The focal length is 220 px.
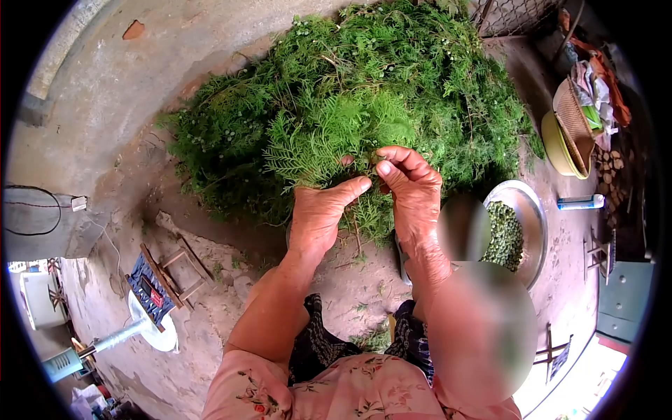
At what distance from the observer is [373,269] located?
2.384 ft

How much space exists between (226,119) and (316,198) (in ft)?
1.814

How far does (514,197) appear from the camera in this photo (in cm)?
62.0

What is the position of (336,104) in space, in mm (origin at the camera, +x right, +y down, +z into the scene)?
(13, -255, 480)

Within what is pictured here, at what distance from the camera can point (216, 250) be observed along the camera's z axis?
75.8 centimetres

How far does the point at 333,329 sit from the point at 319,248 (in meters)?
0.623

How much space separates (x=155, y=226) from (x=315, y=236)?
100.5cm

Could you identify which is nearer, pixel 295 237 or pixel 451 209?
pixel 295 237

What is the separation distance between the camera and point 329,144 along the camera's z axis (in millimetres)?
257

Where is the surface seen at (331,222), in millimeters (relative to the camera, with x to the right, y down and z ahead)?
(-1, 14, 238)

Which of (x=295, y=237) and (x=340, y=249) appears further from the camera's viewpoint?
(x=340, y=249)

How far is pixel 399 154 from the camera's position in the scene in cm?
23.7

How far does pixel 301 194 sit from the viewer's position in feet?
0.805

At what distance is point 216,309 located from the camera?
0.754m

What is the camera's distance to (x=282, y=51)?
49.6 cm

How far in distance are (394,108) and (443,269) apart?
1.387ft

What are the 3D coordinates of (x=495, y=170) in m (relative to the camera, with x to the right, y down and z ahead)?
(0.641, -0.150, 0.653)

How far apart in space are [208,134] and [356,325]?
83.9cm

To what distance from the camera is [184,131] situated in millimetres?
539

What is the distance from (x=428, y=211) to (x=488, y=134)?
59.1cm
